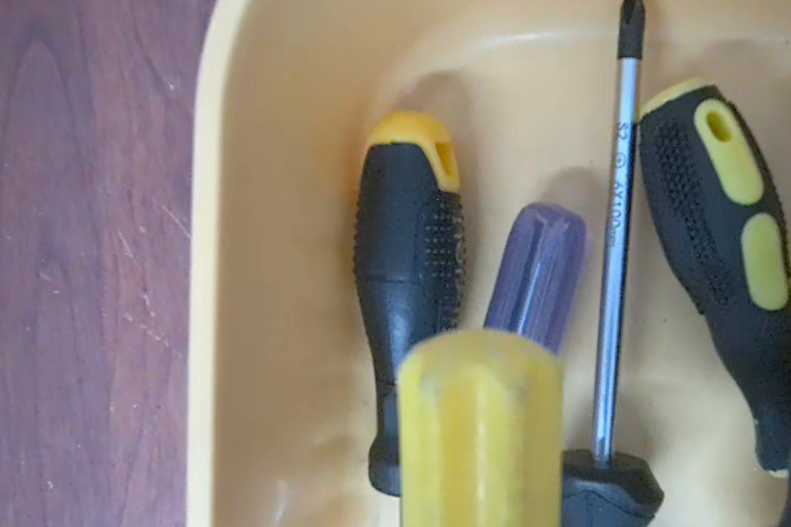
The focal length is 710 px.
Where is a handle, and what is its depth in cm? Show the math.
Position in the image: (707, 180)
Endpoints: (687, 290), (788, 260)
Span in pixels = √((788 - 687)² + (290 - 260)²) = 105 px
Real span ≈ 2.1 cm
Distance = focal length × real span / span in pixels = 710 × 2.1 / 105 = 14.2 cm
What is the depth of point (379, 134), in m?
0.166
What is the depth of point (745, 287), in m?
0.151
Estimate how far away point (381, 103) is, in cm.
17.4
